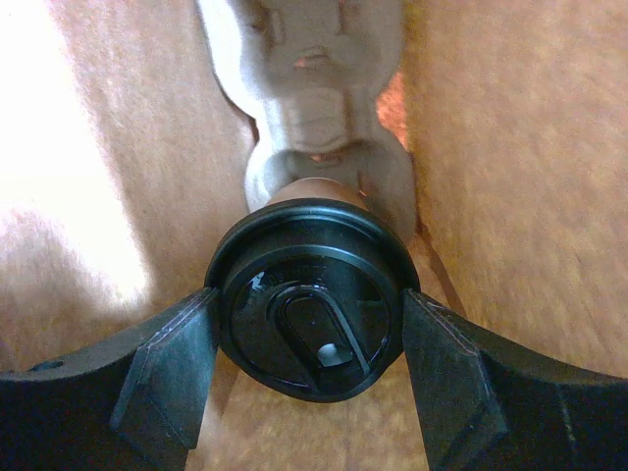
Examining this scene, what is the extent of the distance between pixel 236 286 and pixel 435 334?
0.068 meters

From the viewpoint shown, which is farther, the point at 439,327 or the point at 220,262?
the point at 220,262

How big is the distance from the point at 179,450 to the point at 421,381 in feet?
0.227

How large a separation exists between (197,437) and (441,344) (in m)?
0.075

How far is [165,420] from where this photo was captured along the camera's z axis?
0.291 ft

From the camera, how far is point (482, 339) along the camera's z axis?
0.301ft

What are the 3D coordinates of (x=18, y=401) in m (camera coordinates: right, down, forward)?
(-0.035, 0.020, 0.045)

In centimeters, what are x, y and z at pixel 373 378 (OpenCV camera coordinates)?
(2.3, 5.4, 14.5)

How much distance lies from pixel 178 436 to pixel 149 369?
29 mm

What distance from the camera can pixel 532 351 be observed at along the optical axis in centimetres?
8.5

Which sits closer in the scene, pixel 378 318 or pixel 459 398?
pixel 459 398

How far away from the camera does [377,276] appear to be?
130 millimetres

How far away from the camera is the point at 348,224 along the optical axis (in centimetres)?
14.2

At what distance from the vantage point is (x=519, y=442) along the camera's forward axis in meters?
0.061

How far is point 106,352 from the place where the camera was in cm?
8.2

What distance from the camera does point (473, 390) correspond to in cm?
7.8
